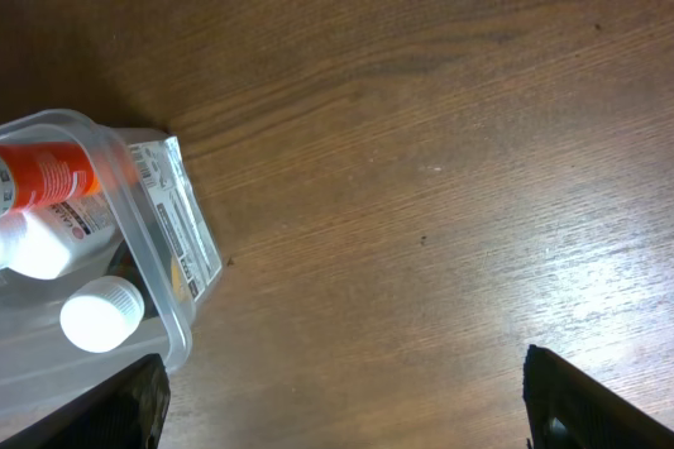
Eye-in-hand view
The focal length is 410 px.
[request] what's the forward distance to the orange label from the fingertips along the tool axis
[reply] 8.9 centimeters
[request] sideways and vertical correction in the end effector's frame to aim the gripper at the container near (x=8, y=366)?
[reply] left: 22.2 centimeters, then down: 13.3 centimeters
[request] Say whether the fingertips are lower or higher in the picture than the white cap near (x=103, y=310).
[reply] lower
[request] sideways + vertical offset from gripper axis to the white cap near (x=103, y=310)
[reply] left: 9.8 centimeters, then down: 3.5 centimeters
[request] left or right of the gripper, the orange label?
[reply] left
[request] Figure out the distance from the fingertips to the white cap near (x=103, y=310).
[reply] 12.7 centimeters
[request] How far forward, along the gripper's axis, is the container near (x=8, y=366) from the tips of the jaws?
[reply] 14.2 centimeters
